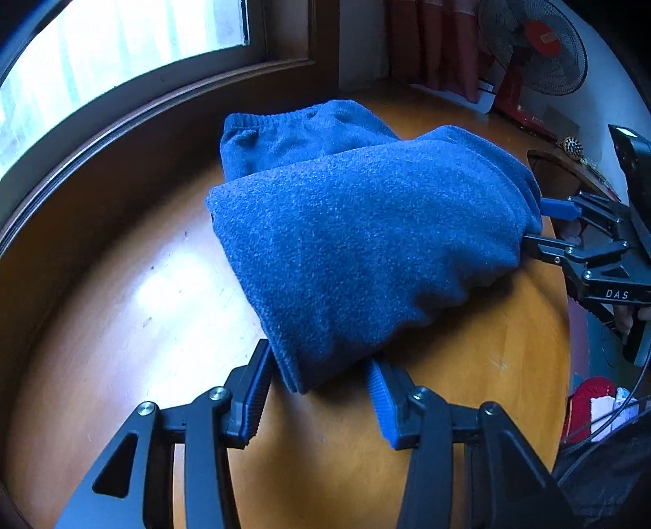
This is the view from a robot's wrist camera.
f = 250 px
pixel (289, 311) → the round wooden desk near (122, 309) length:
0.14 meters
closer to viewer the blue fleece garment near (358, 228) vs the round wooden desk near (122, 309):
the blue fleece garment
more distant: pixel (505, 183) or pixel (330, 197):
pixel (505, 183)
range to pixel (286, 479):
0.09 meters
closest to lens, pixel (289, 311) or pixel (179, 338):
pixel (289, 311)
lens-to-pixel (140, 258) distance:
0.16 meters
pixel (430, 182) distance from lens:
0.09 meters
